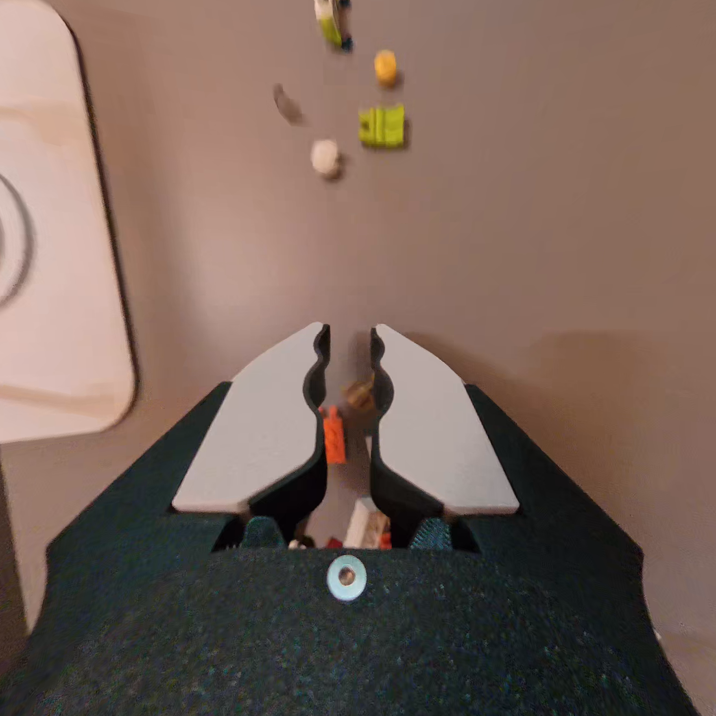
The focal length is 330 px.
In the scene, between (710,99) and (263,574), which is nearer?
(263,574)

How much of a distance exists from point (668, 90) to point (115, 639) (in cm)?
26.0

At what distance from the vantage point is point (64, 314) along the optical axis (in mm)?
173

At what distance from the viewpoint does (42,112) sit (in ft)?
0.53

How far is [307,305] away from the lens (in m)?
0.17

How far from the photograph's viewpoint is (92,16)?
6.32 inches

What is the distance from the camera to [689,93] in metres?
0.15

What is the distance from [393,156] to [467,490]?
15.7 centimetres

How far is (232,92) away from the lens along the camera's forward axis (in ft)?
0.53

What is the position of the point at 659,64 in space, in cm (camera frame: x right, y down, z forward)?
(13.8, -13.5, 15.0)

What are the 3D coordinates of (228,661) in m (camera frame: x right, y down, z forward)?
(-0.016, 0.038, 0.041)

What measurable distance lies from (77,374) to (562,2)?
0.30 meters

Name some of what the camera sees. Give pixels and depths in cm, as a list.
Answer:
- white helmet (324, 157): 15.1 cm
- white-and-lime torso (330, 16): 14.3 cm
- small grey visor (287, 102): 16.0 cm

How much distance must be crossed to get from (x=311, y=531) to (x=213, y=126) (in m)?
0.22

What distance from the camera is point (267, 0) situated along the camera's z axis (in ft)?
0.51

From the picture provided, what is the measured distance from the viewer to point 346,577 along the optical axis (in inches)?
2.07

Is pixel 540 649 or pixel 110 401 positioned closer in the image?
pixel 540 649

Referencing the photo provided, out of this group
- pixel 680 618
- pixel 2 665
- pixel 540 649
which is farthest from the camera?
pixel 2 665
